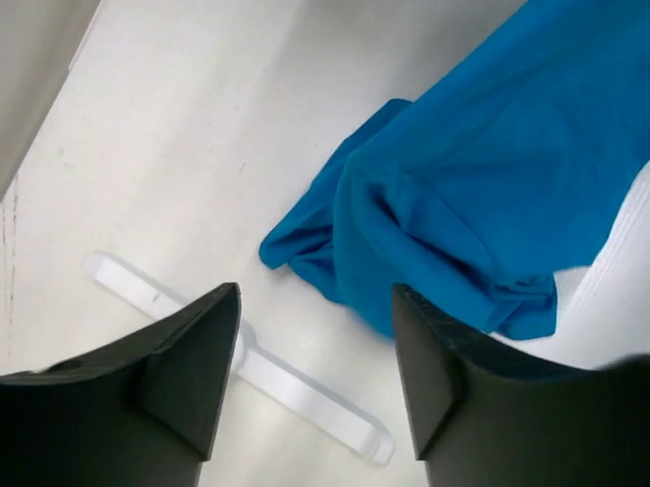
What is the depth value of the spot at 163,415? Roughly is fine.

8cm

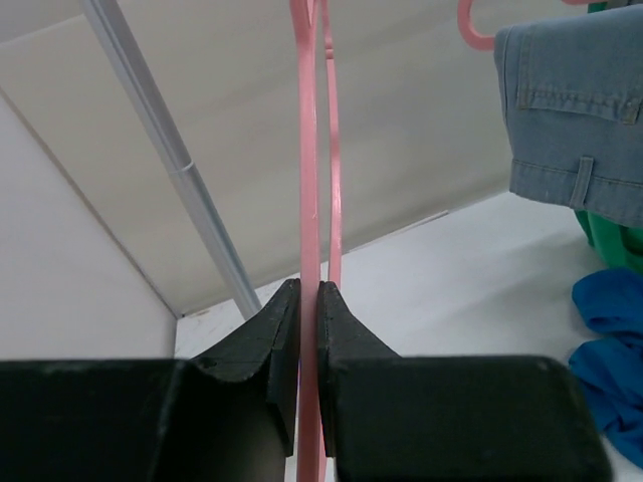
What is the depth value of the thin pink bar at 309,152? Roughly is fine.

18cm

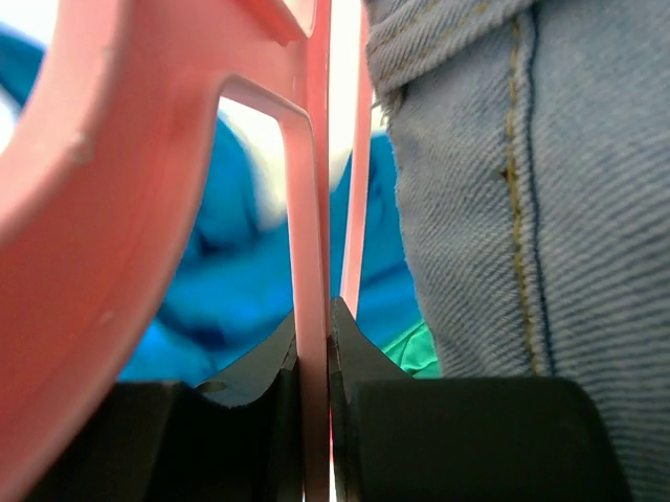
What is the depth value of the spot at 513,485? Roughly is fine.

3cm

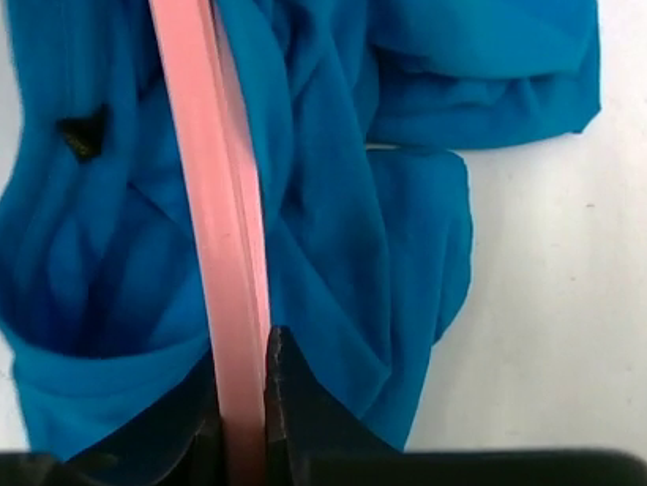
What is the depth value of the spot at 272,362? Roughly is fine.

12cm

